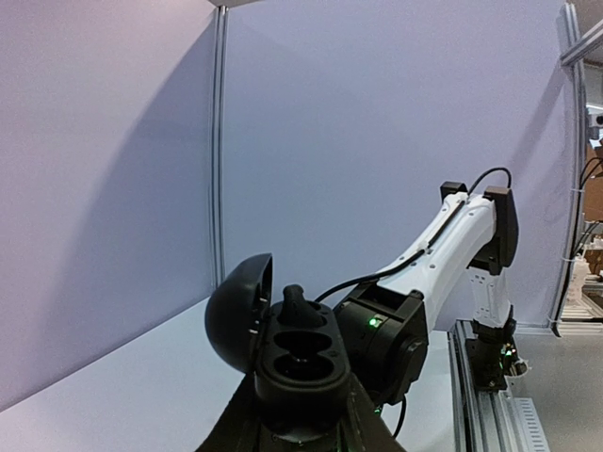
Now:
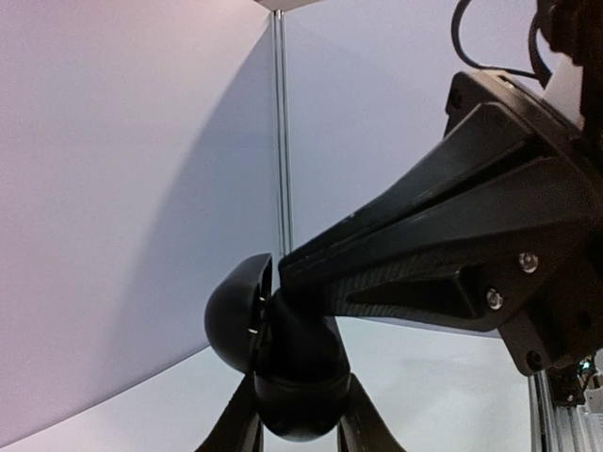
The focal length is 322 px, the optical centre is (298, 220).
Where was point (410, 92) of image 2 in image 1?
[343, 92]
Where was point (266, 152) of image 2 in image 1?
[200, 144]
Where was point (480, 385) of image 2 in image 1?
hidden
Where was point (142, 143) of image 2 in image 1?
[81, 133]
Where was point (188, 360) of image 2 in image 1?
[123, 348]
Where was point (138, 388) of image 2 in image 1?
[75, 377]
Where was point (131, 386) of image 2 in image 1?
[69, 375]
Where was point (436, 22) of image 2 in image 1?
[375, 26]
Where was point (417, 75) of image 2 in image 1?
[352, 76]
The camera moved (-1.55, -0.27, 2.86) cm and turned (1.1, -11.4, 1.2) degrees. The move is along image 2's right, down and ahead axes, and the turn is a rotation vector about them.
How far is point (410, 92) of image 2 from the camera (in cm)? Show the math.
Same point in image 1: (343, 92)
Lens distortion: too large to triangulate
Depth by eye ~ 74.1 cm
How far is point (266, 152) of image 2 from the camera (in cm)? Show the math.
Same point in image 1: (200, 144)
Lens distortion: small
With the camera's turn undone = (200, 144) rotated by (-1.1, 11.4, -1.2) degrees = (266, 155)
Shift in y = 155 - 152 = 3 px, too small to triangulate
Depth by eye ~ 90.7 cm
